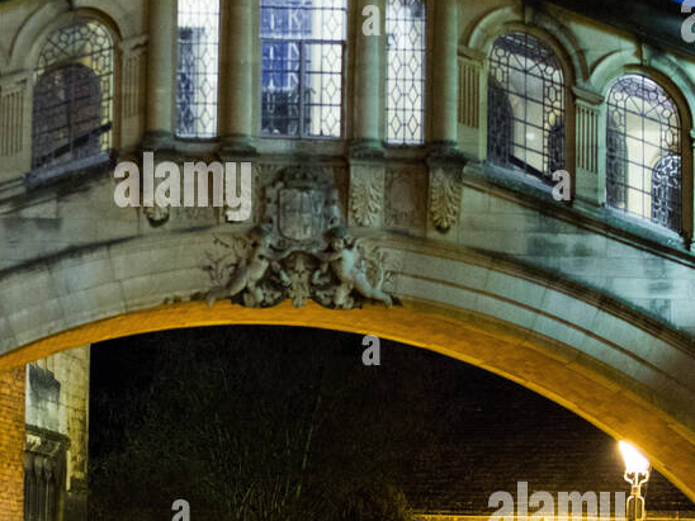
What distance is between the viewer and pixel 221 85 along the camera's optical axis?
2291 cm

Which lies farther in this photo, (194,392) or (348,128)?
(194,392)

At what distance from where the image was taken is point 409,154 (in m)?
23.0

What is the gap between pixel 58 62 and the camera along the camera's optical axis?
75.7 ft

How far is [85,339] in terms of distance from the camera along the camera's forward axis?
23600 mm

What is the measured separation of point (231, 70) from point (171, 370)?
2716cm

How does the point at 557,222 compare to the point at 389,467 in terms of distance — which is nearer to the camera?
the point at 557,222

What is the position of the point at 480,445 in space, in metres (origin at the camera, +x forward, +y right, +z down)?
(54.96, 3.03, 4.25)

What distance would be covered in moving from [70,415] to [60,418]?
82 cm

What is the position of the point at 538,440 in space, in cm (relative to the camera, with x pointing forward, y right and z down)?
(5531, 439, 415)

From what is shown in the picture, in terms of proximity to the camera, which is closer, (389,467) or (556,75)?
(556,75)

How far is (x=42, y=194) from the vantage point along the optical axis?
2263cm

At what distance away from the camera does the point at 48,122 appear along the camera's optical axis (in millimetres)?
23096

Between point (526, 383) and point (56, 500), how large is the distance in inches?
524

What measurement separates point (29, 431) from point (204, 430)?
41.1 feet

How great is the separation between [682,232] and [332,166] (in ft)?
11.5

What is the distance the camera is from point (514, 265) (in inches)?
907

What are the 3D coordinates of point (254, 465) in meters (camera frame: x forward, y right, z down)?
(47.32, -1.85, 4.09)

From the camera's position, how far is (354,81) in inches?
907

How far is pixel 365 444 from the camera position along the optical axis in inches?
1948

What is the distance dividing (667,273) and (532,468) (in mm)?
31694
